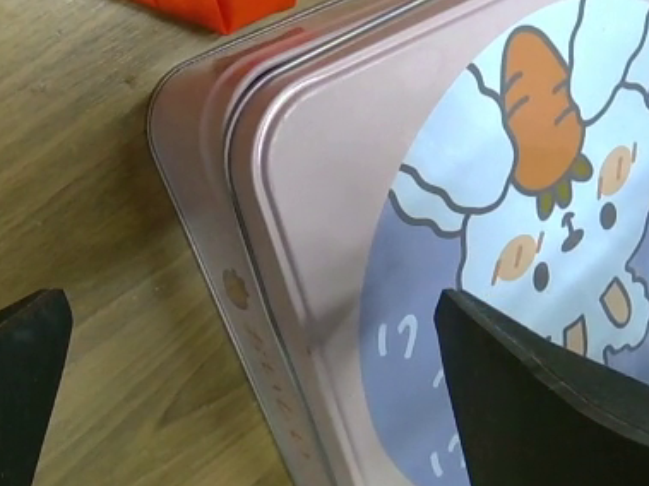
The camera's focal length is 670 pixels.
1. To open up space between the gripper and the pink tin seen at (504, 122), which way should the gripper move sideways?
a: left
b: right
a
2. In the direction the gripper is pointing, would moving 0.026 meters take the fingertips beyond the pink tin seen at (504, 122)?
a: No
b: Yes
a
